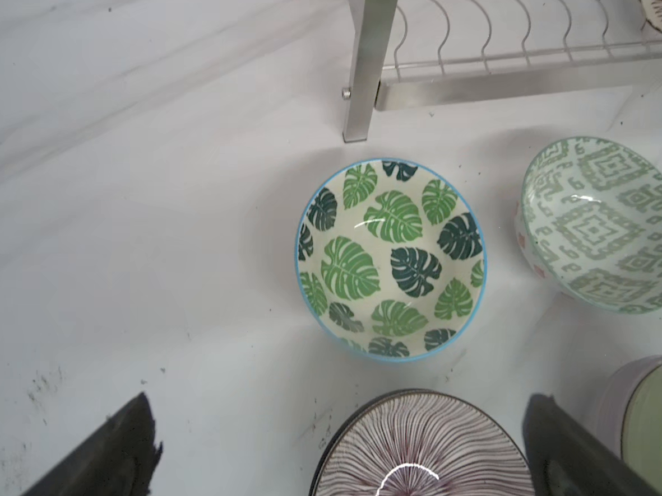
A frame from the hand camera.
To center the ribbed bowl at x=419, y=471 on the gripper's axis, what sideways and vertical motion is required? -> 0.048m right, then 0.140m down
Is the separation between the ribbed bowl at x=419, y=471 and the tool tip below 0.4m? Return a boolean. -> True
